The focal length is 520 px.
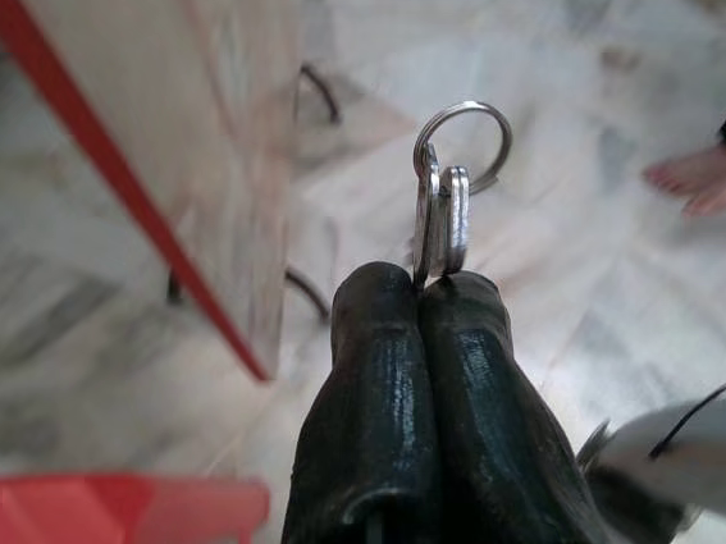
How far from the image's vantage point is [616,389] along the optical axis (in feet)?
2.83

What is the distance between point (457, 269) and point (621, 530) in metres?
0.42

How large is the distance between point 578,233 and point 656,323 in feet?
0.71

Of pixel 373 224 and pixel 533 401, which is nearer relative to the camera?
pixel 533 401

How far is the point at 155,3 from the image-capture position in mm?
276

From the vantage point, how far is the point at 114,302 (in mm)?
919

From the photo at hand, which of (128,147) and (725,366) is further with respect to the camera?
(725,366)

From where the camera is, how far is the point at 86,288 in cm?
93.0

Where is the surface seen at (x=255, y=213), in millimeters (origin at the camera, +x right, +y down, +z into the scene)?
(-104, -57, 506)

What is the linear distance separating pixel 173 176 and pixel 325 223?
69.8cm

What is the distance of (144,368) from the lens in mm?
869

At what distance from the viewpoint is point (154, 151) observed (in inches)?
10.52

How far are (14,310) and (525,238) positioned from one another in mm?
928

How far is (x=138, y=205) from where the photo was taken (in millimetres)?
257

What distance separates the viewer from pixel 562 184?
1.04 m

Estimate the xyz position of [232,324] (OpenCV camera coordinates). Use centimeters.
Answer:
(-10.0, 4.0, 39.9)

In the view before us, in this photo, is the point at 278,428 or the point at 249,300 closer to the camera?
the point at 249,300
